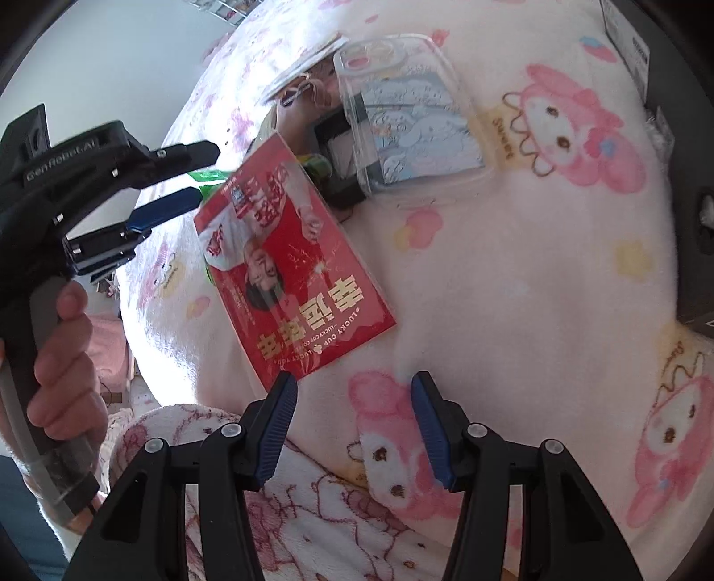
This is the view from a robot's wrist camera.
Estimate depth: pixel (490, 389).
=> Roughly 0.099 m
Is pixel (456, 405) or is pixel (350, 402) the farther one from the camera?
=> Pixel (350, 402)
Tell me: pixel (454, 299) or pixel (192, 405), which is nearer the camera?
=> Pixel (454, 299)
